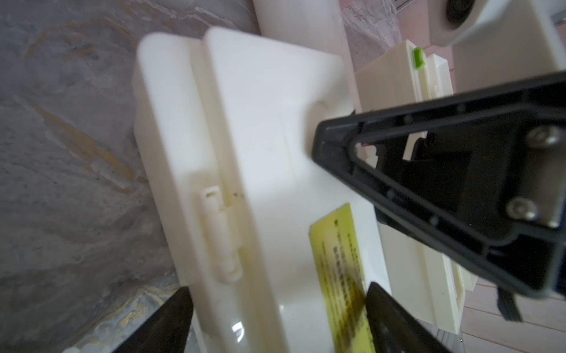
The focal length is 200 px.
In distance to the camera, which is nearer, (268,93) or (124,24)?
(268,93)

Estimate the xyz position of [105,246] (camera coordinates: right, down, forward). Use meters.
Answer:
(-0.089, 0.032, 0.103)

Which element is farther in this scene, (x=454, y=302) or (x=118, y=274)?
(x=454, y=302)

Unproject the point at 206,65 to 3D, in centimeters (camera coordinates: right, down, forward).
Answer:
(-2.3, -3.5, 6.4)

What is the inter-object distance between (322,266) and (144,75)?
91 millimetres

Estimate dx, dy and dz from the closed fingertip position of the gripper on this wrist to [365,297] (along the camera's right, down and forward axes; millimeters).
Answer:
(42, 3, 0)

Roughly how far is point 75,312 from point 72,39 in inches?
5.06

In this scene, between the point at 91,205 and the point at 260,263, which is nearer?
the point at 260,263

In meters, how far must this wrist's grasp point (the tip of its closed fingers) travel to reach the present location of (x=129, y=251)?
0.08

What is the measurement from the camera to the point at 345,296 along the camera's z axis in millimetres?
90

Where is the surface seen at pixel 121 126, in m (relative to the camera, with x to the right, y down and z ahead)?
(-0.088, -0.029, 0.112)

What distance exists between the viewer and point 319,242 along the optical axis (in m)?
0.08

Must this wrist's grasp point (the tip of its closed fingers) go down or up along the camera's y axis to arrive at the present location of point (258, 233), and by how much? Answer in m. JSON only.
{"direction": "up", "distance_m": 0.034}

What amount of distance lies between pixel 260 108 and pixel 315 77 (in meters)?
0.04

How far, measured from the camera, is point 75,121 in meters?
0.10

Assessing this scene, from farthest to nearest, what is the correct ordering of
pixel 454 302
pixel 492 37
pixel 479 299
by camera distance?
1. pixel 479 299
2. pixel 454 302
3. pixel 492 37

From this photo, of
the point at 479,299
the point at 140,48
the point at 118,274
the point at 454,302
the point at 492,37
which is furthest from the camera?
the point at 479,299

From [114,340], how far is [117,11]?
0.17m

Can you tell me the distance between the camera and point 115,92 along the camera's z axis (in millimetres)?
112

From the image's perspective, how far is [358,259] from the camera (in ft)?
0.33

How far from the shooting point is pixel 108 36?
0.11m

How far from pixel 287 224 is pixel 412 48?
262mm

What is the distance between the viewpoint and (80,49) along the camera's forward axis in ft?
0.34

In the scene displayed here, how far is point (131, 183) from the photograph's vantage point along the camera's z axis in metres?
0.11

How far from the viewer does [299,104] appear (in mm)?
81

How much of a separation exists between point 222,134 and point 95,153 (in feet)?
0.28

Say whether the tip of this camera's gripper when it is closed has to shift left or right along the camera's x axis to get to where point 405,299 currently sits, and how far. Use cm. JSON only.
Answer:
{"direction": "right", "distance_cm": 18.0}
